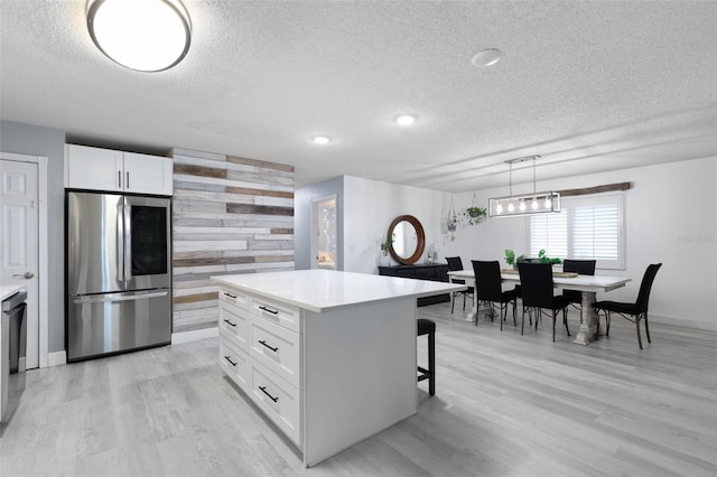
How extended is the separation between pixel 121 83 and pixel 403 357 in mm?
2819

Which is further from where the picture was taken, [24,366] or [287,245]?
[287,245]

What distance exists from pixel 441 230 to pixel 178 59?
6526 millimetres

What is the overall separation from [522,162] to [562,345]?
2.54m

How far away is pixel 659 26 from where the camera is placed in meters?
1.79

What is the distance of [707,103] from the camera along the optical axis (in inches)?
109

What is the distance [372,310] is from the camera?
2.06m

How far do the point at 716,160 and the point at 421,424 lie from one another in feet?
17.8

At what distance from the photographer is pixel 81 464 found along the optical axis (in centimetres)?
181

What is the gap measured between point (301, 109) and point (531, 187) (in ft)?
17.2

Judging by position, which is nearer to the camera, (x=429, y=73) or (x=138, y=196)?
(x=429, y=73)

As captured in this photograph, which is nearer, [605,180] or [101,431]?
[101,431]

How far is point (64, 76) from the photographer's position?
2324 mm

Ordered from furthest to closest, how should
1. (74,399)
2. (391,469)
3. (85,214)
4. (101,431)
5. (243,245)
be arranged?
(243,245)
(85,214)
(74,399)
(101,431)
(391,469)

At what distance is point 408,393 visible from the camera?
2.27 m

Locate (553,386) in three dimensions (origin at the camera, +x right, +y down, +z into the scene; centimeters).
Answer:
(161, 123, 274)

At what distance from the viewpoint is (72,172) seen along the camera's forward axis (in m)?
3.42

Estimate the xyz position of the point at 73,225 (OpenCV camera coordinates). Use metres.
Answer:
(-2.89, -0.13, 3.37)

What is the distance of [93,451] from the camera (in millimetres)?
1913

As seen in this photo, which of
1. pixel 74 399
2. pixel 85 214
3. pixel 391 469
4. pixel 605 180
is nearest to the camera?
pixel 391 469

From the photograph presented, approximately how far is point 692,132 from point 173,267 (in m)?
5.95

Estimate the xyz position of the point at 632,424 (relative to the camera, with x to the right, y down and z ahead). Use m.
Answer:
(1.78, 1.21, 2.16)

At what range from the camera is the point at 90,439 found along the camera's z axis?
203cm
